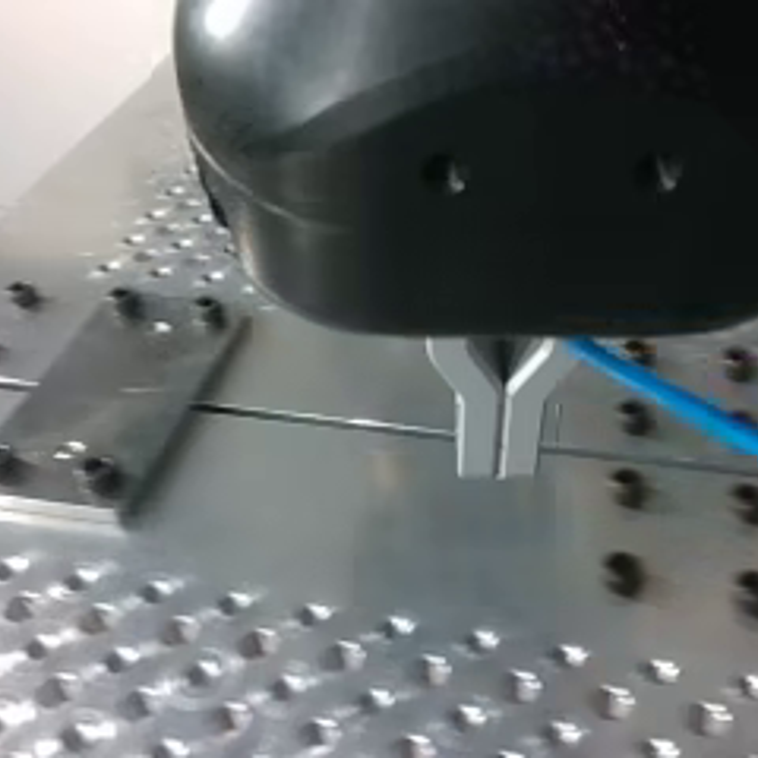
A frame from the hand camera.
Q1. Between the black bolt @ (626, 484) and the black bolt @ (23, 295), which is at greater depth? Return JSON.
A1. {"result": "black bolt @ (23, 295)"}

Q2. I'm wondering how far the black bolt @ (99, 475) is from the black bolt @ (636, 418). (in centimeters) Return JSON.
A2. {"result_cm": 14.9}

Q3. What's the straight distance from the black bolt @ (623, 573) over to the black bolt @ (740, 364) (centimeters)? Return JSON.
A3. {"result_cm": 9.4}

